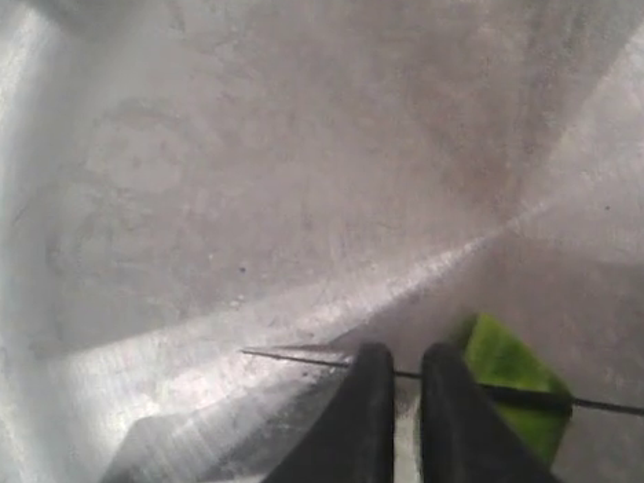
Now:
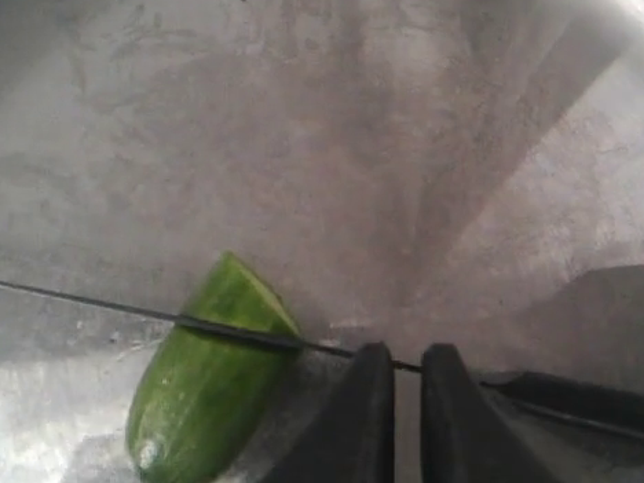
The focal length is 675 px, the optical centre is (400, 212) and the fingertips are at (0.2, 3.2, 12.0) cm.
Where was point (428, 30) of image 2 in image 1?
out of view
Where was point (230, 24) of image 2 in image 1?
out of view
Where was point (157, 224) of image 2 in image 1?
[268, 157]
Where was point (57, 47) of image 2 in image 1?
out of view
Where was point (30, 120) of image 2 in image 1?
[138, 66]
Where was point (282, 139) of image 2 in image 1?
[376, 63]
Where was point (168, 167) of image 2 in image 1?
[271, 100]
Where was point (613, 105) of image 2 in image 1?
out of view
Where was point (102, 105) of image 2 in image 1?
[203, 45]
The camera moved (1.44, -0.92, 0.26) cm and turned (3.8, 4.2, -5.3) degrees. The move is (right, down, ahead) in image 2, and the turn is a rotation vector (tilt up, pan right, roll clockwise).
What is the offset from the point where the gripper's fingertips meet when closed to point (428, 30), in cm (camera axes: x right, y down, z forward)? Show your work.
In image 1: out of view, so can't triangulate
Depth ~ 19.5 cm
Right of the camera = (x - centre x) * depth / focal length = (428 - 400) * 19.5 / 675 = 0.8 cm
Down from the camera = (y - centre y) * depth / focal length = (30 - 212) * 19.5 / 675 = -5.3 cm
From the fingertips = (right, down, depth) - fingertips = (0.8, -5.3, 19.5) - (0.2, 3.2, 12.0) = (0.6, -8.5, 7.5) cm
Would the fingertips close on that exact spot? no
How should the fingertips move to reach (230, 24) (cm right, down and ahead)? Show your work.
In image 1: out of view, so can't triangulate
Depth ~ 18.0 cm
Right of the camera = (x - centre x) * depth / focal length = (230 - 400) * 18.0 / 675 = -4.5 cm
Down from the camera = (y - centre y) * depth / focal length = (24 - 212) * 18.0 / 675 = -5.0 cm
From the fingertips = (right, down, depth) - fingertips = (-4.5, -5.0, 18.0) - (0.2, 3.2, 12.0) = (-4.7, -8.2, 6.0) cm
Would the fingertips close on that exact spot? no
